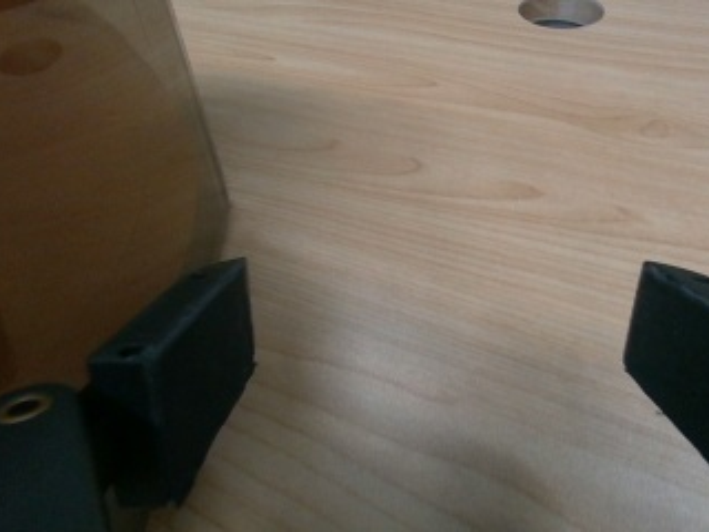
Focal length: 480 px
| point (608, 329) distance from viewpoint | 0.145 metres |
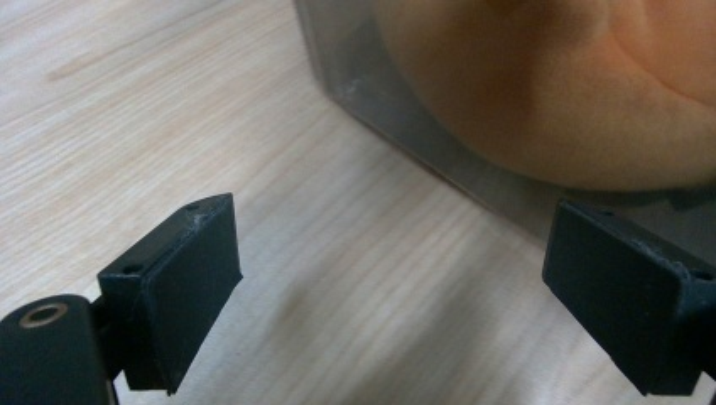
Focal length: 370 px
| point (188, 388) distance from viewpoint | 0.110 metres |
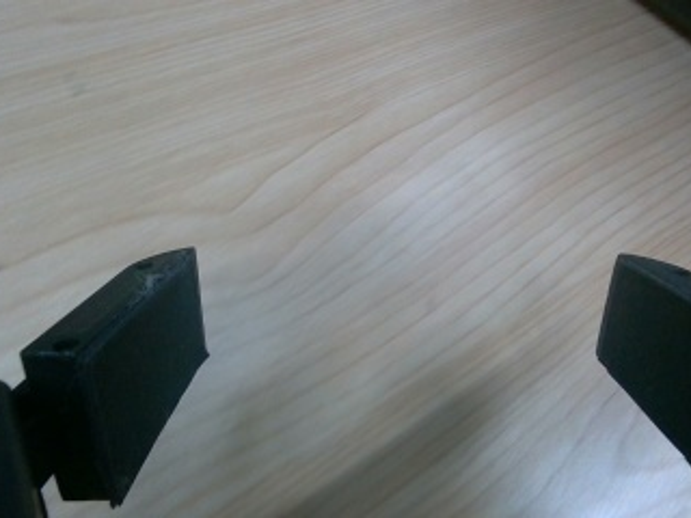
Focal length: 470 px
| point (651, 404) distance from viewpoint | 0.081 metres |
